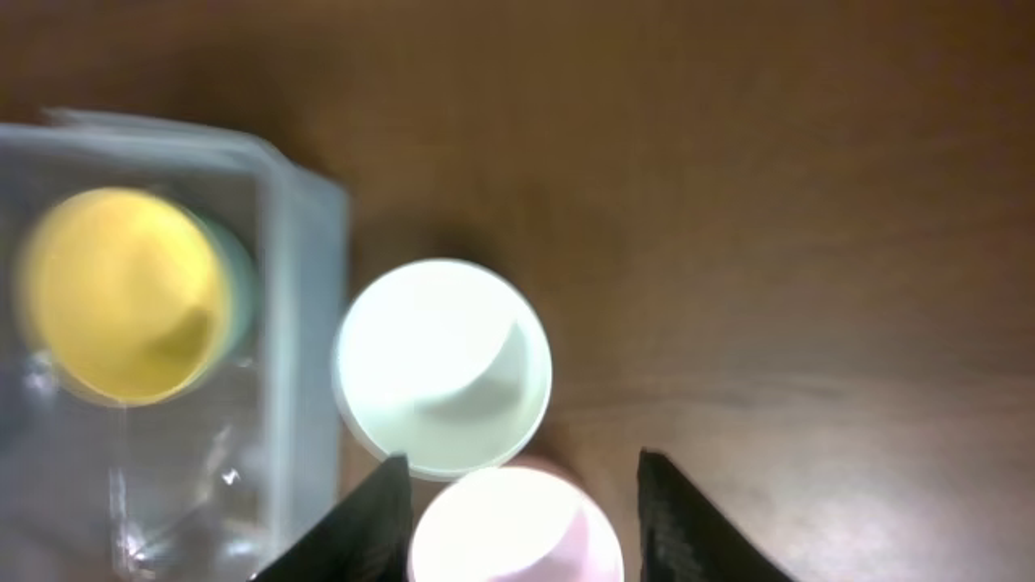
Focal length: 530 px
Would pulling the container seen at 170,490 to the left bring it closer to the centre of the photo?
No
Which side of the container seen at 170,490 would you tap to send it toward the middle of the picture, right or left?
Left
